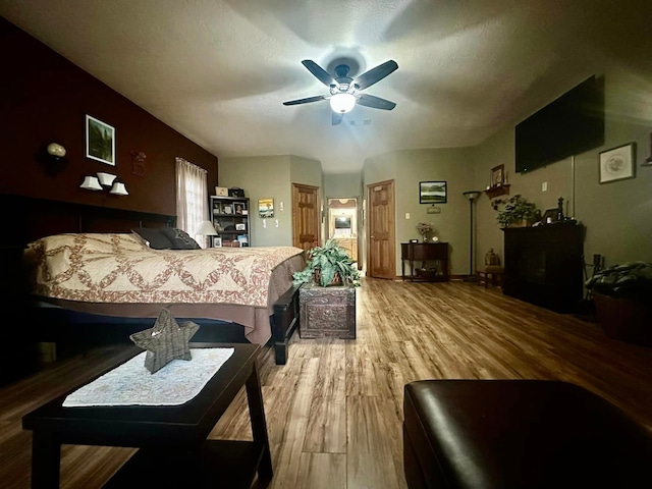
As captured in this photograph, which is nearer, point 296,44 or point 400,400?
point 400,400

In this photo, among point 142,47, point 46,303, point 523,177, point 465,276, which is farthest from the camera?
point 465,276

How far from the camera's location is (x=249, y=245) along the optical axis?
5559mm

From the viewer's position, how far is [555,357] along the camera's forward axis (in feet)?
6.41

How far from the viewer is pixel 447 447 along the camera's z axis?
1.95ft

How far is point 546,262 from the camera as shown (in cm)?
324

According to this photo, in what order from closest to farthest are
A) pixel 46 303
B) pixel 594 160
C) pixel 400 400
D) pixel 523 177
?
pixel 400 400
pixel 46 303
pixel 594 160
pixel 523 177

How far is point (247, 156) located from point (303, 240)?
216 centimetres

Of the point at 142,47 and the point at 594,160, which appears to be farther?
the point at 594,160

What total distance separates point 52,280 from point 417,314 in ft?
10.7

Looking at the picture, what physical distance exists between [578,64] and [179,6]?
363cm

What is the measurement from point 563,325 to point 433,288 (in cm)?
203

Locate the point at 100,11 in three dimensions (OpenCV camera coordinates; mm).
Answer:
(-1678, -1731, 2010)

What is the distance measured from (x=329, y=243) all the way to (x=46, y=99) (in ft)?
9.19

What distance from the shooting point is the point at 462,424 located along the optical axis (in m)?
0.66

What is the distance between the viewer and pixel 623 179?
8.55 feet

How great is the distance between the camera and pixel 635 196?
253cm

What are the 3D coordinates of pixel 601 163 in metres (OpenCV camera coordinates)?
(2.88, -0.85, 2.82)

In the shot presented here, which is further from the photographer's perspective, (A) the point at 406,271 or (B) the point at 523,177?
(A) the point at 406,271

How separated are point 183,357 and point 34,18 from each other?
2980 millimetres

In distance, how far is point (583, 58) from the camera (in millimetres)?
2572

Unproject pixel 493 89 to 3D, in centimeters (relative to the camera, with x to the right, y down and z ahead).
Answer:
(195, -180, 314)

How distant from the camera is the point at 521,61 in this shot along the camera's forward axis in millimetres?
2625
